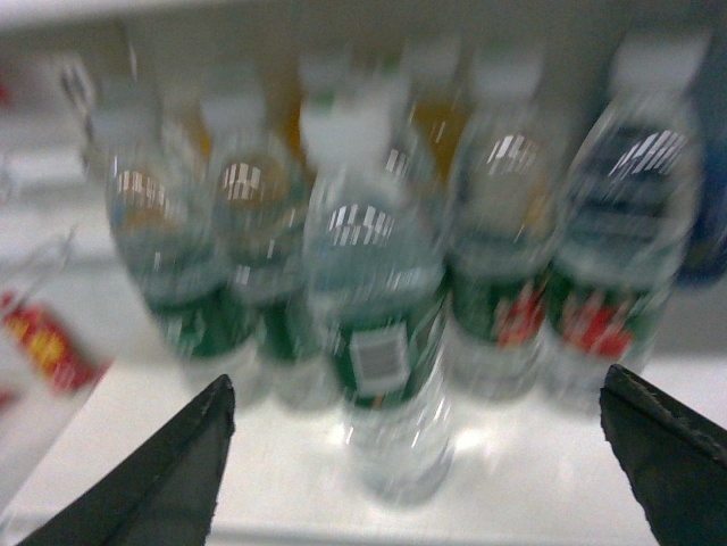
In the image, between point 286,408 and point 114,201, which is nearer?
point 114,201

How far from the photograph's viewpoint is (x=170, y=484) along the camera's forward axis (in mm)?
73

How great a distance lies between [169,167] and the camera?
0.814 ft

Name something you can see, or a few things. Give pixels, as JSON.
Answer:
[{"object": "water bottle", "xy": [382, 363]}]

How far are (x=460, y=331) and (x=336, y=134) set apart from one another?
0.17m

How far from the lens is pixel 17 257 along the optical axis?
564 millimetres

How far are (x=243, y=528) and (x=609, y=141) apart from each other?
29.0 centimetres

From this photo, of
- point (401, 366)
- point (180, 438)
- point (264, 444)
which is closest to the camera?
point (180, 438)

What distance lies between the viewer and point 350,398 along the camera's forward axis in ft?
0.66

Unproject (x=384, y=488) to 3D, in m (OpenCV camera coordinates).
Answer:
(0.008, 0.118, 0.265)

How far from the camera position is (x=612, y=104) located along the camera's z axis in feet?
0.67

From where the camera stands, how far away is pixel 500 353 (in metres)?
0.28

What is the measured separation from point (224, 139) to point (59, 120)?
1.231 ft

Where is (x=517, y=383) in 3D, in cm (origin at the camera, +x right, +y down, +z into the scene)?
(9.9, 6.6, 30.6)

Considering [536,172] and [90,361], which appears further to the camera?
[90,361]

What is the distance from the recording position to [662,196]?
8.28 inches

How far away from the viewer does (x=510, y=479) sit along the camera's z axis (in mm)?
277

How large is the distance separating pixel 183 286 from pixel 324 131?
15.7cm
